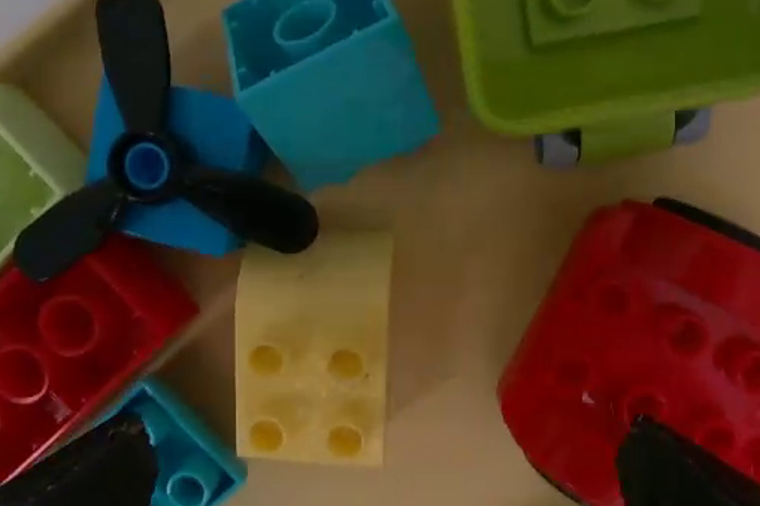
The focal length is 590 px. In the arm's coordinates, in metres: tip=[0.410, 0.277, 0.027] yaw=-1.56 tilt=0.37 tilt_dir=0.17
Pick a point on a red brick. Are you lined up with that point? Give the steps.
Red brick: at (30, 372)
Where the gripper would land: (390, 393)
Gap right in the picture ≈ -0.079 m
Gap up in the picture ≈ 0.003 m
Picture right, in the arm's axes = (cos(yaw), sin(yaw)) = (cos(-1.56), sin(-1.56)) = (0.011, -1.000)
Picture up, in the arm's axes = (-sin(yaw), cos(yaw)) = (1.000, 0.011)
Move = gap right * picture right + gap up * picture up = -0.079 * (0.011, -1.000) + 0.003 * (1.000, 0.011) = (0.002, 0.079) m
Goal = tip + move = (0.410, 0.277) + (0.002, 0.079) = (0.412, 0.356) m
Distance to move = sqrt(0.002^2 + 0.079^2) = 0.079 m
Lined up (within 0.02 m)? 0.079 >= 0.02, so no
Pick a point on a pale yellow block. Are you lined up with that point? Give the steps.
Pale yellow block: at (312, 350)
Where the gripper would land: (390, 393)
Gap right in the picture ≈ -0.016 m
Gap up in the picture ≈ 0.009 m
Picture right, in the arm's axes = (cos(yaw), sin(yaw)) = (cos(-1.56), sin(-1.56)) = (0.011, -1.000)
Picture up, in the arm's axes = (-sin(yaw), cos(yaw)) = (1.000, 0.011)
Move = gap right * picture right + gap up * picture up = -0.016 * (0.011, -1.000) + 0.009 * (1.000, 0.011) = (0.009, 0.016) m
Goal = tip + move = (0.410, 0.277) + (0.009, 0.016) = (0.419, 0.293) m
Distance to move = sqrt(0.009^2 + 0.016^2) = 0.018 m
Lined up (within 0.02 m)? 0.018 < 0.02, so yes
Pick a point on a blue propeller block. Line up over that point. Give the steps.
Blue propeller block: at (147, 164)
Where the gripper would land: (390, 393)
Gap right in the picture ≈ -0.046 m
Gap up in the picture ≈ 0.048 m
Picture right, in the arm's axes = (cos(yaw), sin(yaw)) = (cos(-1.56), sin(-1.56)) = (0.011, -1.000)
Picture up, in the arm's axes = (-sin(yaw), cos(yaw)) = (1.000, 0.011)
Move = gap right * picture right + gap up * picture up = -0.046 * (0.011, -1.000) + 0.048 * (1.000, 0.011) = (0.047, 0.047) m
Goal = tip + move = (0.410, 0.277) + (0.047, 0.047) = (0.457, 0.324) m
Distance to move = sqrt(0.047^2 + 0.047^2) = 0.066 m
Lined up already (within 0.02 m)? 0.066 >= 0.02, so no
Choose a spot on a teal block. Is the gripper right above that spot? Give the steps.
Teal block: at (335, 73)
Where the gripper would land: (390, 393)
Gap right in the picture ≈ -0.009 m
Gap up in the picture ≈ 0.063 m
Picture right, in the arm's axes = (cos(yaw), sin(yaw)) = (cos(-1.56), sin(-1.56)) = (0.011, -1.000)
Picture up, in the arm's axes = (-sin(yaw), cos(yaw)) = (1.000, 0.011)
Move = gap right * picture right + gap up * picture up = -0.009 * (0.011, -1.000) + 0.063 * (1.000, 0.011) = (0.063, 0.010) m
Goal = tip + move = (0.410, 0.277) + (0.063, 0.010) = (0.473, 0.287) m
Distance to move = sqrt(0.063^2 + 0.010^2) = 0.064 m
Lined up (within 0.02 m)? 0.064 >= 0.02, so no
